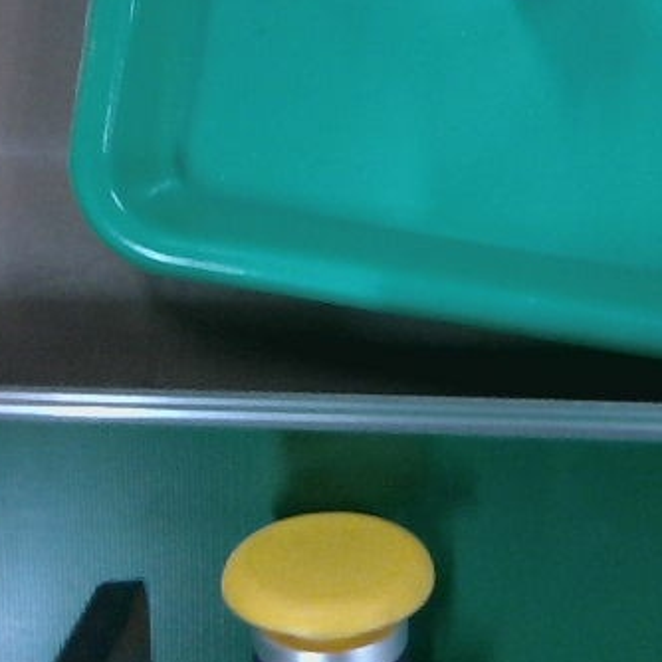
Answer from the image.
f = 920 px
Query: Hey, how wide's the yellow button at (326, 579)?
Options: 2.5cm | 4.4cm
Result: 2.5cm
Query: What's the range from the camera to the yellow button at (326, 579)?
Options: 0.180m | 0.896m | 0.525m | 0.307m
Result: 0.180m
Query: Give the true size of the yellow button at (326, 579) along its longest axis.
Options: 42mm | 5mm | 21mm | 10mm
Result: 42mm
